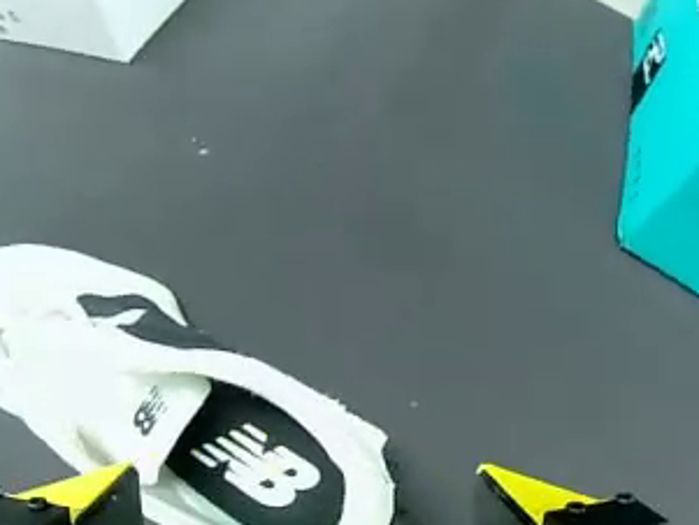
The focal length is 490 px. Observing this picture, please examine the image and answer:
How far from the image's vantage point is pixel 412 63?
0.365 metres

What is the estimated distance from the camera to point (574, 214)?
1.053 ft

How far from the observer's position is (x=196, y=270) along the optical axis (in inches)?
11.65

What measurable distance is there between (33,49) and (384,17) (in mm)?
333

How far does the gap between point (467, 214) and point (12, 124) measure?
377 mm

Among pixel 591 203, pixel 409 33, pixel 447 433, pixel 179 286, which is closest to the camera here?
pixel 447 433

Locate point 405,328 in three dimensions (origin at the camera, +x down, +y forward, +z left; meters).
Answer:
(0.039, 0.287, -0.033)

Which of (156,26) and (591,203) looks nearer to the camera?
(591,203)

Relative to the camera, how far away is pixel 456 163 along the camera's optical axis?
33.1 centimetres

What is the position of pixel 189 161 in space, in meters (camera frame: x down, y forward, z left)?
(-0.072, 0.325, 0.110)

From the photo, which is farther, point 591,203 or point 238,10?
point 238,10

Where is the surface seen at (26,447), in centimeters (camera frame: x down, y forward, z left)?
(11.6, 24.9, 20.6)

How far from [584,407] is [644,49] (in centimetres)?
31.9

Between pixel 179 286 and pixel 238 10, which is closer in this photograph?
pixel 179 286

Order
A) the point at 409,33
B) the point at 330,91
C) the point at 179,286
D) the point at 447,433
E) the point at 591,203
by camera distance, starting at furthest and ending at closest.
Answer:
the point at 409,33 → the point at 330,91 → the point at 591,203 → the point at 179,286 → the point at 447,433

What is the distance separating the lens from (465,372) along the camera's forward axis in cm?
27.8

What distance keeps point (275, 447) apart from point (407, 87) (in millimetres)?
269

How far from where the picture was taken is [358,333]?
285mm

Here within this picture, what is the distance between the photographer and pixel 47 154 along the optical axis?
328 mm

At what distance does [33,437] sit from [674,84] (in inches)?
19.34

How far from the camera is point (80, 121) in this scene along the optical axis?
339mm

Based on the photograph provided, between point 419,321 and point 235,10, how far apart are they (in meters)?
0.309

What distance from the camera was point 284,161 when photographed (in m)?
0.326
